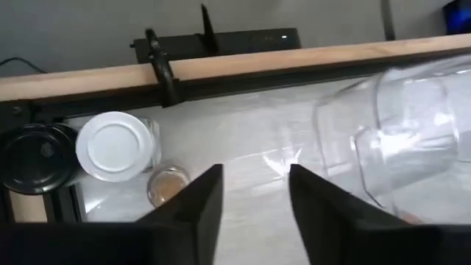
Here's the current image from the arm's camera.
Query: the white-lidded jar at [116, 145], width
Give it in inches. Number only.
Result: 1.7
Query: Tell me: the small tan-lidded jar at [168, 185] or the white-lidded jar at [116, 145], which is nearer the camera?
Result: white-lidded jar
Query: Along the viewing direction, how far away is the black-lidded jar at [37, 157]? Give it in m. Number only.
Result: 0.143
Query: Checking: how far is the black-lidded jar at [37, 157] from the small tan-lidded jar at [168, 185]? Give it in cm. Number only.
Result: 11.9
